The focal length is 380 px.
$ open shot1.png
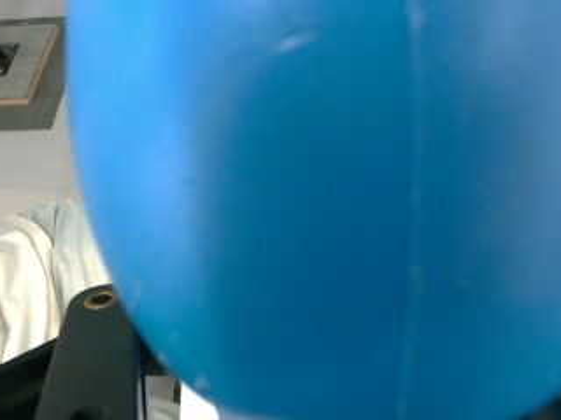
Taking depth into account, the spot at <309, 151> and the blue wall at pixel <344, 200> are 0.8 cm apart.
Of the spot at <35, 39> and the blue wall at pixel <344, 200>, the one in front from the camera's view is the blue wall at pixel <344, 200>.
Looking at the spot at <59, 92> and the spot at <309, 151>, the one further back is the spot at <59, 92>.
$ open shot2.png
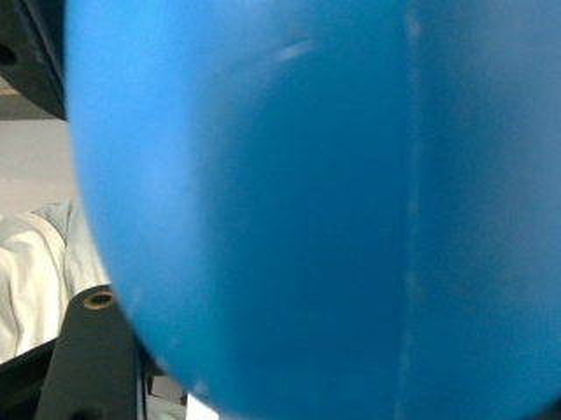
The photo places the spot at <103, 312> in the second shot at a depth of 7.7 cm.
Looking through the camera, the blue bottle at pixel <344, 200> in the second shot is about 4.9 cm away.
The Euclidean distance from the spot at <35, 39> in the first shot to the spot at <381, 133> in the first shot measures 171.3 cm.
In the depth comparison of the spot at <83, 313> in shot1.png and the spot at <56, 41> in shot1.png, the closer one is the spot at <83, 313> in shot1.png.
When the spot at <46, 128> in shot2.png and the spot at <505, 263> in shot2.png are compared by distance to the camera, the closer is the spot at <505, 263> in shot2.png.
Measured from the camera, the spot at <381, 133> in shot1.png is 4.8 cm away.
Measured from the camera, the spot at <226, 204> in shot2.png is 5.0 cm away.
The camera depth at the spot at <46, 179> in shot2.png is 110.8 cm.
